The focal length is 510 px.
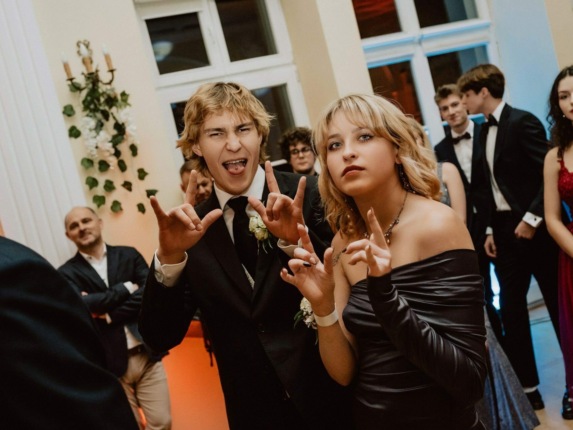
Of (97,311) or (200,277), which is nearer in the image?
(200,277)

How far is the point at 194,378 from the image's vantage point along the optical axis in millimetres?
3496

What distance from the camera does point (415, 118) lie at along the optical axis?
472 cm

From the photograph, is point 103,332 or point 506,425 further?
point 103,332

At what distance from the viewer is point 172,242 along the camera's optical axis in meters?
1.47

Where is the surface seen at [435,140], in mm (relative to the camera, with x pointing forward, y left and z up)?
(4724, -1380, 686)

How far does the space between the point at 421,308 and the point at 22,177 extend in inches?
119

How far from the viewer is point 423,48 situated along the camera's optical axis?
473 cm

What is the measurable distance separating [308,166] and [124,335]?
1.67 m

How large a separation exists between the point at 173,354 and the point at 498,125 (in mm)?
2720

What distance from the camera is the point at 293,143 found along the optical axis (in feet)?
12.1

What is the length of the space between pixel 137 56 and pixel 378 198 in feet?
9.23

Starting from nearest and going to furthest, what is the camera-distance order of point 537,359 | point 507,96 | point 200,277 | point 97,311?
point 200,277, point 97,311, point 537,359, point 507,96

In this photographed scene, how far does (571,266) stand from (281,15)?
3.10m

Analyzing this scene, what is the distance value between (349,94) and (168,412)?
2670 mm

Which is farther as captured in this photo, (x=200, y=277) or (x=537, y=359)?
(x=537, y=359)

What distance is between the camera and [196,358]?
3469 millimetres

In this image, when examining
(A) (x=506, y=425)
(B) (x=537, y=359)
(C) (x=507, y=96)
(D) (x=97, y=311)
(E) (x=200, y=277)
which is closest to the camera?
(E) (x=200, y=277)

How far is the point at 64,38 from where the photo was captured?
3.52 m

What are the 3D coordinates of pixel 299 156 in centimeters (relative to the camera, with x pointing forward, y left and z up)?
(365, -9, 42)

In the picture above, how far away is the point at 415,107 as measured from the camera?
477 cm

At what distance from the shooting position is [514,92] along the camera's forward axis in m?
4.85

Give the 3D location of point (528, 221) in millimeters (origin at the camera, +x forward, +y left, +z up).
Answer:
(3070, -1453, -41)
